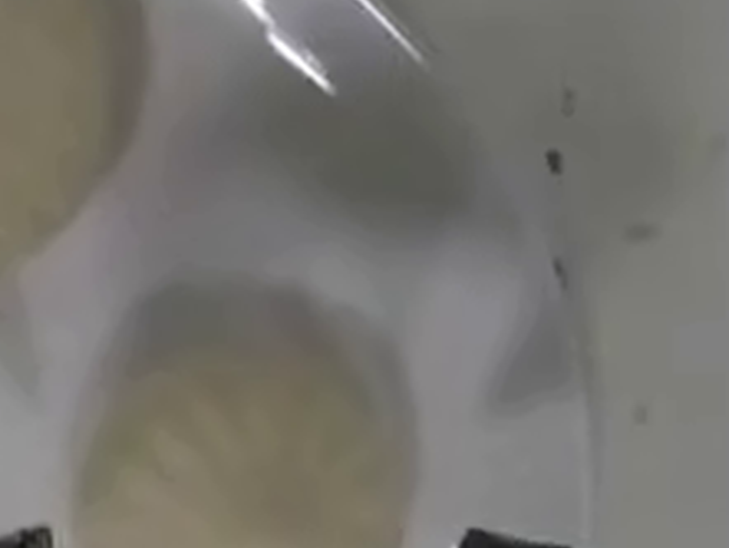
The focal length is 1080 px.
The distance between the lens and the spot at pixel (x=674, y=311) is 11.6 inches.
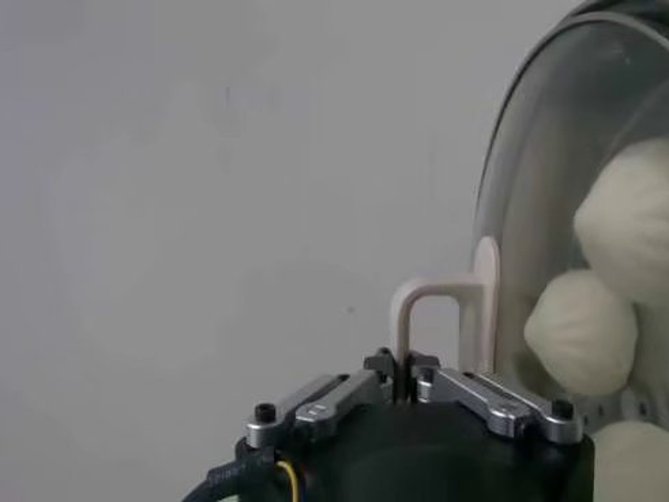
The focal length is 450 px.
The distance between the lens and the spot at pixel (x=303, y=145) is 19.0 inches.
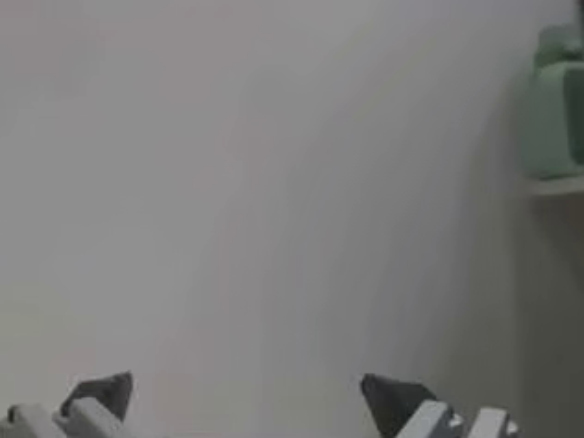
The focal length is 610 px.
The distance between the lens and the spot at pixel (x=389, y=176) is 29.9 inches.
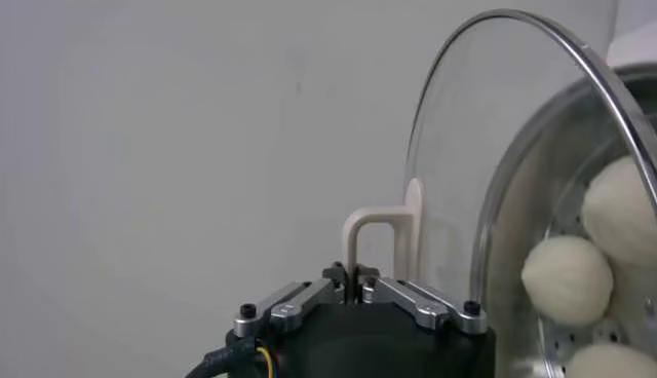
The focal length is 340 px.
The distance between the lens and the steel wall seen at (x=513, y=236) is 14.1 inches.
